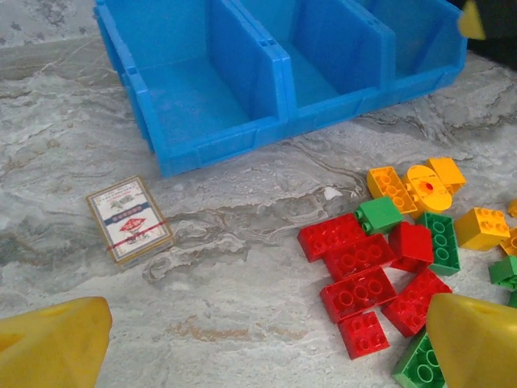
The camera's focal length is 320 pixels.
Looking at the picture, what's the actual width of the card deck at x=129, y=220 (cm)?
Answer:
5.6 centimeters
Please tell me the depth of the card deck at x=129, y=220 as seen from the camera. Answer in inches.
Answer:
12.4 inches
